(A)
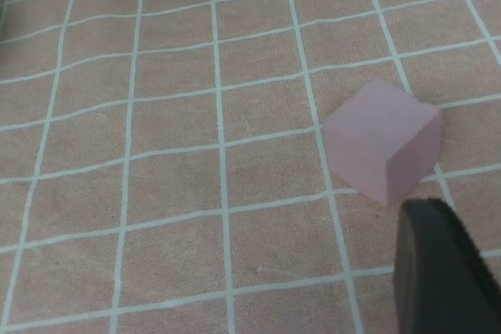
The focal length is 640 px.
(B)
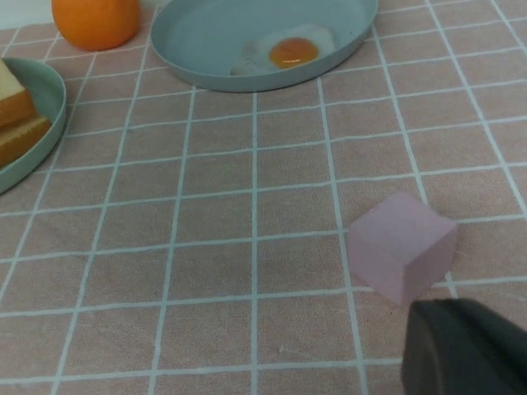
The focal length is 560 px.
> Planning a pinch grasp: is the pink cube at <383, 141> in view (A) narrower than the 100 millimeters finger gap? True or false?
True
